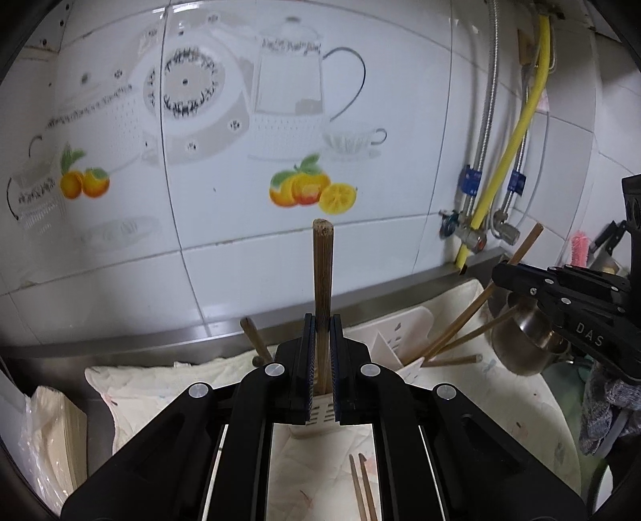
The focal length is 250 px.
camera depth of the point at (143, 180)	17.4 cm
depth reading for the point at (194, 77)	14.5 cm
lens-to-point at (156, 383) distance	23.6 cm
the point at (429, 75) z distance from camera	22.0 cm
farther one between the point at (225, 417) and the point at (396, 108)	The point at (396, 108)
the point at (477, 399) distance to camera	30.0 cm
